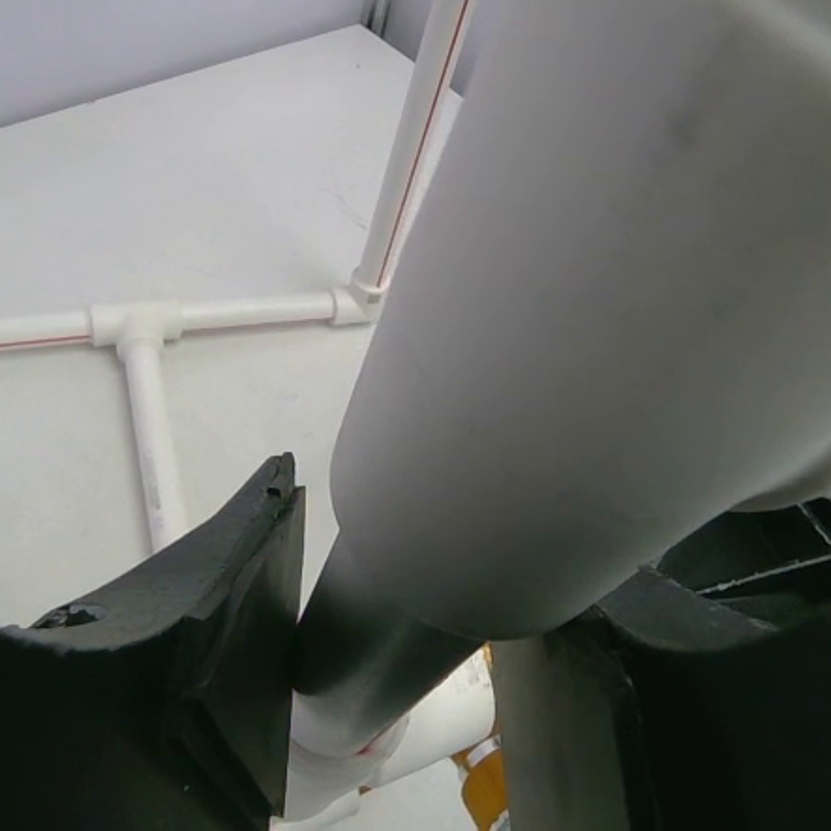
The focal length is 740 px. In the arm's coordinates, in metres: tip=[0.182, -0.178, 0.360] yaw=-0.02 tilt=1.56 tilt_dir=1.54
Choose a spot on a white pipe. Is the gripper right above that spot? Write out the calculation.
White pipe: at (421, 100)
Going straight down, the gripper lands at: (228, 793)
Offset right in the image ≈ 0.040 m
Offset up in the image ≈ 0.335 m
Image right, in the arm's axes = (cos(yaw), sin(yaw)) = (cos(-0.02), sin(-0.02)) = (1.000, -0.020)
Image up, in the arm's axes = (-sin(yaw), cos(yaw)) = (0.020, 1.000)
Move = offset right × image right + offset up × image up = 0.040 × (1.000, -0.020) + 0.335 × (0.020, 1.000) = (0.047, 0.334) m
Goal = tip + move = (0.182, -0.178) + (0.047, 0.334) = (0.229, 0.156) m
Distance to move = √(0.047² + 0.334²) = 0.337 m
Lined up (within 0.02 m)? 0.337 ≥ 0.02, so no
